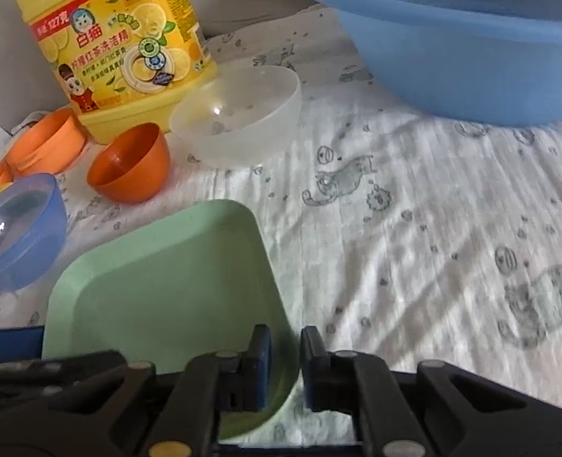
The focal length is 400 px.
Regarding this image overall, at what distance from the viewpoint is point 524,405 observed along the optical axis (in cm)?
6.3

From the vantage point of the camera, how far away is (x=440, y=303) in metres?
0.164

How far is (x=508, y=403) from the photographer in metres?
0.066

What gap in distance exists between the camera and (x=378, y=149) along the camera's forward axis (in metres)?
0.241

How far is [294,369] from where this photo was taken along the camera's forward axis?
14.6 centimetres

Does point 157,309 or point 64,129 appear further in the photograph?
point 64,129

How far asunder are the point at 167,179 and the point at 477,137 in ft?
0.701

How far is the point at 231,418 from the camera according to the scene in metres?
0.140

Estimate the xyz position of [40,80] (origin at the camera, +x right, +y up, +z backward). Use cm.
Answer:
(-36.7, 22.8, -49.9)

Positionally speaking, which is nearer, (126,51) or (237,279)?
(237,279)

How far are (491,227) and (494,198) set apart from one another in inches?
0.80

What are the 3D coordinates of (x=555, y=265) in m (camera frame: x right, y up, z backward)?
(0.129, -0.017, -0.155)

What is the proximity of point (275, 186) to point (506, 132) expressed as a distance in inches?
5.98

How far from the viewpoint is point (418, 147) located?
23.2 cm

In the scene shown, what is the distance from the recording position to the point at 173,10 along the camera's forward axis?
0.270 m

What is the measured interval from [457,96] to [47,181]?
29.0cm

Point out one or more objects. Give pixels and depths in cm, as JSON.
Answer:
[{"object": "green square plate", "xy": [175, 281], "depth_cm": 21.7}]

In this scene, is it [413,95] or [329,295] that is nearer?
[329,295]
